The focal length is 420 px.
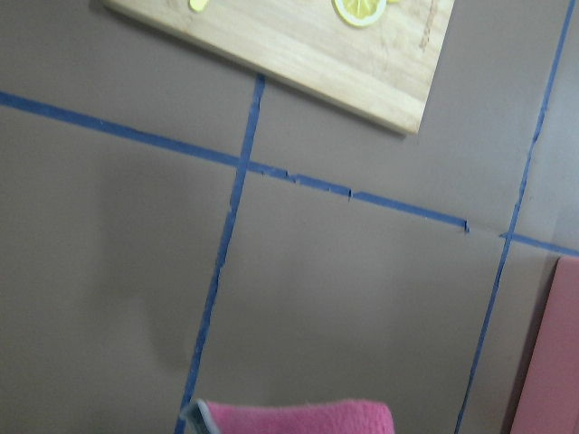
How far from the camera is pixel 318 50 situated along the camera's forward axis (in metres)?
0.404

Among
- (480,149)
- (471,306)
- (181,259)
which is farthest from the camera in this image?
(471,306)

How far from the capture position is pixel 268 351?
1.468ft

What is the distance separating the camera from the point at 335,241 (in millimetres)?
462

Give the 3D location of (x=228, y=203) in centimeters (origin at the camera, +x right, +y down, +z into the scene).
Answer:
(-5.9, -1.5, 40.5)

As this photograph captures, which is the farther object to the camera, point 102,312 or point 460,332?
point 460,332

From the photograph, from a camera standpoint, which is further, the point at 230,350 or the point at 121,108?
the point at 230,350

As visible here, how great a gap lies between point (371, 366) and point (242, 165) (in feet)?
0.958

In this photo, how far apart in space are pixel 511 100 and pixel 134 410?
0.567 metres

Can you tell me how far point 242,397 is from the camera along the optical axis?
0.442 metres

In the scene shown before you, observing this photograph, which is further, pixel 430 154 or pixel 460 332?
pixel 460 332

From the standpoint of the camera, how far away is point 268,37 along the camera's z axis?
38.2 cm

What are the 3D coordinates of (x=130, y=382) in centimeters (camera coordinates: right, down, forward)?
(-14.8, 15.1, 39.1)

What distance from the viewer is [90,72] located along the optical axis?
0.340 meters

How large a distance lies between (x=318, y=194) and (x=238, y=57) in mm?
158

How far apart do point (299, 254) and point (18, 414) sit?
28.8cm

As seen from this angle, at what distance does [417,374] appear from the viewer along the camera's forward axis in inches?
21.40

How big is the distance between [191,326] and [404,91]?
0.329 m

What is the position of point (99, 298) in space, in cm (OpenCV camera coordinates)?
(-16.6, 7.0, 36.9)

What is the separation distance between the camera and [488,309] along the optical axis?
0.583 m

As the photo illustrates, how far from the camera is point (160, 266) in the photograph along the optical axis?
1.269 ft

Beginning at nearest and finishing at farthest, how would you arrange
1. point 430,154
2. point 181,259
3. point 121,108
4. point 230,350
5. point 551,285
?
1. point 121,108
2. point 181,259
3. point 230,350
4. point 430,154
5. point 551,285

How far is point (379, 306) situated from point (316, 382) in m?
0.115
